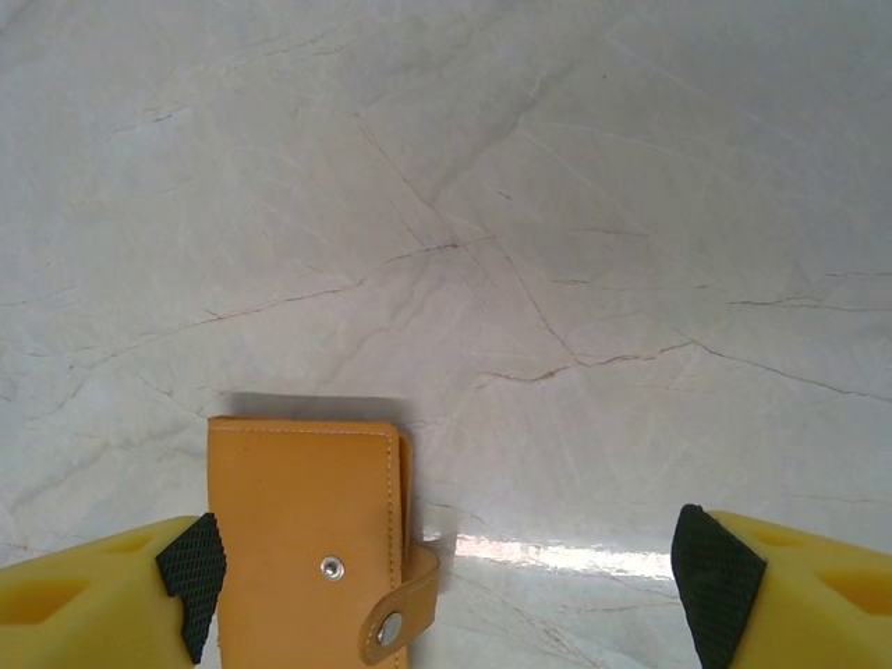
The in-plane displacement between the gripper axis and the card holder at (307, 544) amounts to 2 inches to the left and 3 inches down.
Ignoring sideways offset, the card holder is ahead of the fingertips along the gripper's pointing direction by 3 inches.
